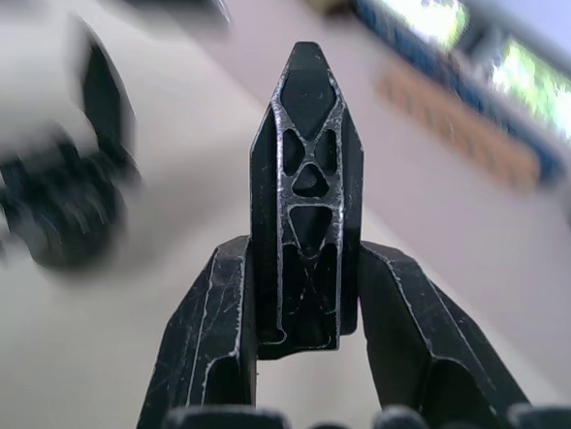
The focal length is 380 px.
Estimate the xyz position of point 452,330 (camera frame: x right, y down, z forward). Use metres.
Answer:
(0.028, 0.019, 0.063)

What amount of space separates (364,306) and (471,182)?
0.365m

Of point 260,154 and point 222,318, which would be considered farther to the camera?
point 260,154

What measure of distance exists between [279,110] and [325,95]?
1.1 centimetres

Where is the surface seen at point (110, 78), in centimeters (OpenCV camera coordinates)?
(-7.4, -5.8, 15.8)

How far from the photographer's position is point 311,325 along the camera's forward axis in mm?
87

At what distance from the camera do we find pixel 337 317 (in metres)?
0.087

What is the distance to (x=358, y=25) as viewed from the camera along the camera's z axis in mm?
509

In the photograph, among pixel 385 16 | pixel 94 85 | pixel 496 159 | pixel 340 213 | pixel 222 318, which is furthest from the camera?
pixel 385 16

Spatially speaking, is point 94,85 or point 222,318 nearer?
point 222,318

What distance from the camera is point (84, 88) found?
6.63 inches

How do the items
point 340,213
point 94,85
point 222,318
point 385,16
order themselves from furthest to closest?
point 385,16, point 94,85, point 340,213, point 222,318

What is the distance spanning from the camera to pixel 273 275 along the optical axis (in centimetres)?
8.5

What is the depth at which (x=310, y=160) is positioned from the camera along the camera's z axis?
0.085 meters

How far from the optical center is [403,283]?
7.1cm

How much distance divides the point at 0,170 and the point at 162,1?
0.119 meters

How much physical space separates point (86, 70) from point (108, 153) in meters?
0.045

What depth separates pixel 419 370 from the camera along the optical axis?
0.062 metres

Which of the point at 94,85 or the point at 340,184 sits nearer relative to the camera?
the point at 340,184

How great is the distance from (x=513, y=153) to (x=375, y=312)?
1.231 feet

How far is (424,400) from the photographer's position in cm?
6.3

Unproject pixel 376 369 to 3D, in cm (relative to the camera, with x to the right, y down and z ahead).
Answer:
(1.9, 3.2, 7.8)

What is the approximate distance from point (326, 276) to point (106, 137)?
0.475ft
